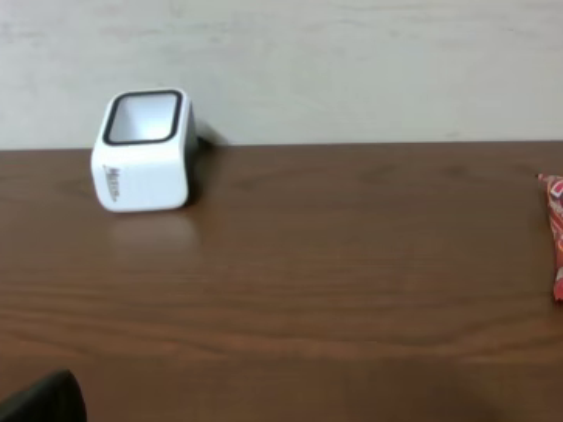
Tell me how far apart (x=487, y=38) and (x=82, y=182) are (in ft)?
1.543

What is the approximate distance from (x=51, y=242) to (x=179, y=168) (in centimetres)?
13.2

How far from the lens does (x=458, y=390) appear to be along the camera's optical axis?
0.285 metres

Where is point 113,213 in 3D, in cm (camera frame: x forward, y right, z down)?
(51.1, -16.4, 0.2)

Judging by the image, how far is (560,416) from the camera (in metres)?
0.262

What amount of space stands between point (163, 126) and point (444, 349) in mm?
342

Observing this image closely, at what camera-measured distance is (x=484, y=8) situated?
51.3 cm

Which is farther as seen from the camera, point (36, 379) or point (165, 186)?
point (165, 186)

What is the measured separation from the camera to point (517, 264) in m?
0.379

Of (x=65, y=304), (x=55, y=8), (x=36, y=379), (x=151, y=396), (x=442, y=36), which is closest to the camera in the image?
(x=151, y=396)

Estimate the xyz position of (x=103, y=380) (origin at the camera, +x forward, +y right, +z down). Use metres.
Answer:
(0.321, -0.111, 0.106)

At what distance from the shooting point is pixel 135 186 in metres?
0.486

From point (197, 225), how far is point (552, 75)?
415 mm

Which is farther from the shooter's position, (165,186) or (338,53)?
(338,53)

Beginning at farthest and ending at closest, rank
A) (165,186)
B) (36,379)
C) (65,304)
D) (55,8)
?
(55,8)
(165,186)
(65,304)
(36,379)

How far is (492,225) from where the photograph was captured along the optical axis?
1.412ft

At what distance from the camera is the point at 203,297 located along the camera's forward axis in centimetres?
38.3

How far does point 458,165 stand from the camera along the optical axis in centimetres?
53.6

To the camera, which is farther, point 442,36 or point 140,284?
point 442,36

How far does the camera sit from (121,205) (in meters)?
0.496

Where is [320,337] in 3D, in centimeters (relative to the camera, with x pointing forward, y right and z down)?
(33.5, 2.6, 8.5)

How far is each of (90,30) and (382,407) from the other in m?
0.519

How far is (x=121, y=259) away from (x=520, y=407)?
1.064ft
